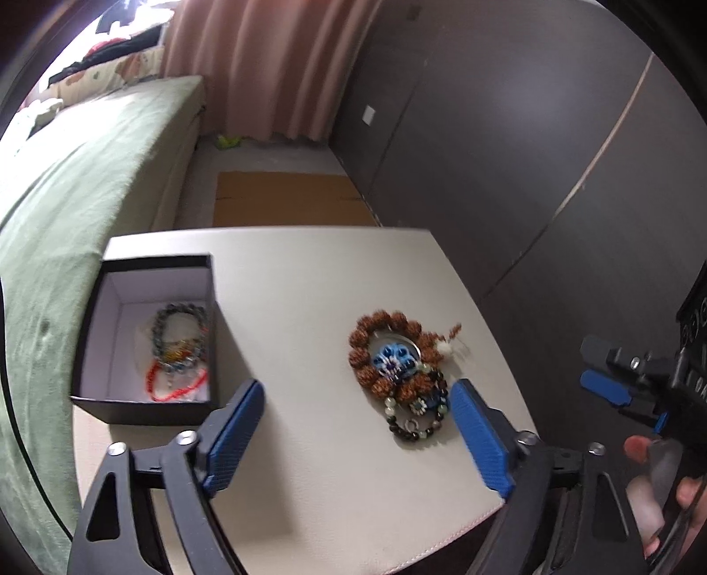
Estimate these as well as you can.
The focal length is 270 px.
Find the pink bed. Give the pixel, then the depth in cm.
Pink bed not found
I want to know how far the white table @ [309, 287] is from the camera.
Approximately 26.3 centimeters
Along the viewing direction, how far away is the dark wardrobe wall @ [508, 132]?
Approximately 50.4 centimeters
